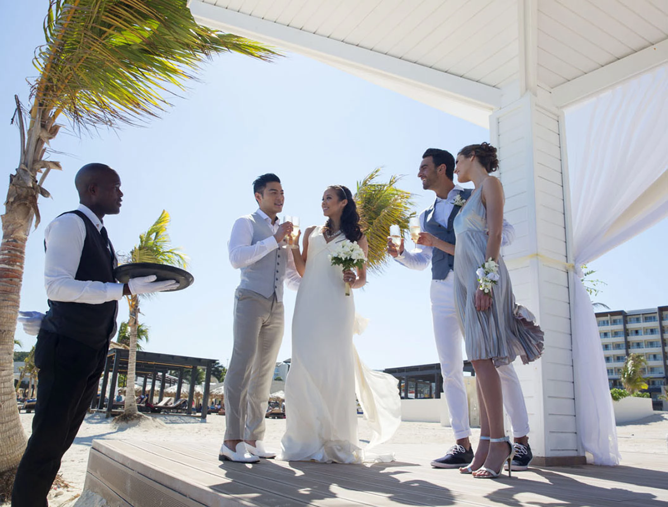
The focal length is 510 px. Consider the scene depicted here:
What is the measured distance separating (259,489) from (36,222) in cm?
404

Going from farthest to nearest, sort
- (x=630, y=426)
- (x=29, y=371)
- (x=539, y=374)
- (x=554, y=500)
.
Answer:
(x=29, y=371)
(x=630, y=426)
(x=539, y=374)
(x=554, y=500)

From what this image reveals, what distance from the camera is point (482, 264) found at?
9.03ft

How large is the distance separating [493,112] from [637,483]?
3.37m

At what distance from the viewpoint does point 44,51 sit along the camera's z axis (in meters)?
4.60

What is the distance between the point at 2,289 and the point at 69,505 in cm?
210

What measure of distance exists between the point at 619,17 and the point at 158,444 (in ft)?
16.2

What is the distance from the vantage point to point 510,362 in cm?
279

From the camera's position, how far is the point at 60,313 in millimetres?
2162

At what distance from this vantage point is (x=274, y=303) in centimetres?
343

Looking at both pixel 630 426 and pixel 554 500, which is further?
pixel 630 426

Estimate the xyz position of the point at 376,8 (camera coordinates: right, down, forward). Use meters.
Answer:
(0.38, -2.16, 4.48)

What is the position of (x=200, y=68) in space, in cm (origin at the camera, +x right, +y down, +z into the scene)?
(-134, -186, 509)

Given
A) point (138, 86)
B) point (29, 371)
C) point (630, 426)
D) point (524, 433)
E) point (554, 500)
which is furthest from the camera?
point (29, 371)

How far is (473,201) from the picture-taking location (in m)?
2.94

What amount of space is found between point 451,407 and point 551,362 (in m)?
1.12

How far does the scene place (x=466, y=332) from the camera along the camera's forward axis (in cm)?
272

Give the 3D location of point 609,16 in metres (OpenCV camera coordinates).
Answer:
(2.25, -1.94, 4.14)

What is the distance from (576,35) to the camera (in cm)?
435

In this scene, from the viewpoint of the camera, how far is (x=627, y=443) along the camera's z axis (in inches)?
404

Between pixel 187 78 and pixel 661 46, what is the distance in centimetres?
430

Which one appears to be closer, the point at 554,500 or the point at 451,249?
the point at 554,500

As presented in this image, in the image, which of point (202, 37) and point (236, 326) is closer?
point (236, 326)
